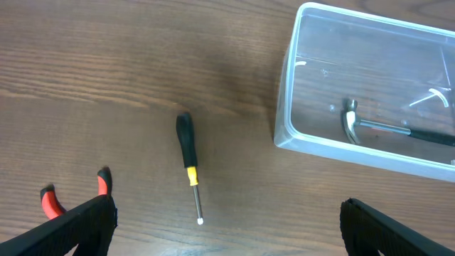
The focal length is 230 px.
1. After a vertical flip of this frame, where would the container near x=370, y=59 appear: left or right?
right
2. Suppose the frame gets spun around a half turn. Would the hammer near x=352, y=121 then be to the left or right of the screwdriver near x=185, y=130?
left
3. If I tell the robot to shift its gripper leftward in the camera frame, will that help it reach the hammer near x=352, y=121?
no
